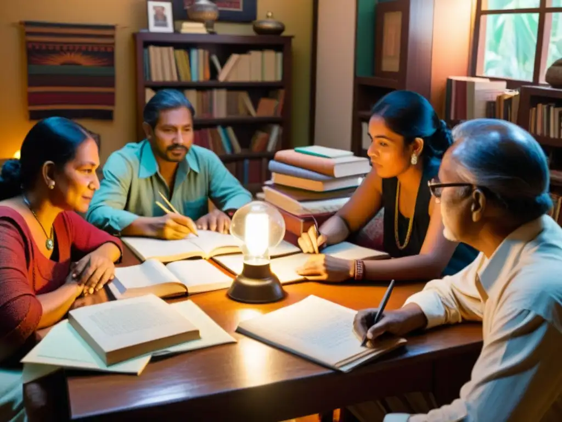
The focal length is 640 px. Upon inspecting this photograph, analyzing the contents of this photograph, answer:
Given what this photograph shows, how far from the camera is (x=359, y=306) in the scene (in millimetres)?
1603

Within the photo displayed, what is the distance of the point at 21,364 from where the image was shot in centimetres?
148

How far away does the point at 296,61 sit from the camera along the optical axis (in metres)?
5.13

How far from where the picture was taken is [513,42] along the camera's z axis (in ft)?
12.0

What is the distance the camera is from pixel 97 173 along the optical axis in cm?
427

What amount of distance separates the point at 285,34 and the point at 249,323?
13.0ft

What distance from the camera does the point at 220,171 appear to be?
2764 millimetres

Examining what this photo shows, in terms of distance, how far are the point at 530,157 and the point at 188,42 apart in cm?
375

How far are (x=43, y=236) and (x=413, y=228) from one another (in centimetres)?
114

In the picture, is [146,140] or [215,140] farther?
[215,140]

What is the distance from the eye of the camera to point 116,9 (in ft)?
14.7

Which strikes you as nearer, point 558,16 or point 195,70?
point 558,16

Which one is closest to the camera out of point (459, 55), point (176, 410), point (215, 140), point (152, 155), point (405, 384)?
point (176, 410)

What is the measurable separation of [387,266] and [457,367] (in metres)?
0.40

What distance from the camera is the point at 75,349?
127 centimetres

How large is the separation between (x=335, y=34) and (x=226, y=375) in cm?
384

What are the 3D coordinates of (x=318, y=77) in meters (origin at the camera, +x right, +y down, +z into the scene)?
(0.29, -1.06, 5.05)

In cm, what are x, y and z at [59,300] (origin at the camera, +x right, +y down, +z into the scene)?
(-52, 21, 151)

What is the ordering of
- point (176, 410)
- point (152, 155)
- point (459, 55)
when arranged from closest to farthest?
point (176, 410) < point (152, 155) < point (459, 55)

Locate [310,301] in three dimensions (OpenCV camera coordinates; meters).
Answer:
(0.07, 0.22, 1.58)

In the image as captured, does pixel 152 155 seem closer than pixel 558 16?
Yes

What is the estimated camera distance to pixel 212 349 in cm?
133

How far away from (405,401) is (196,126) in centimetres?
344
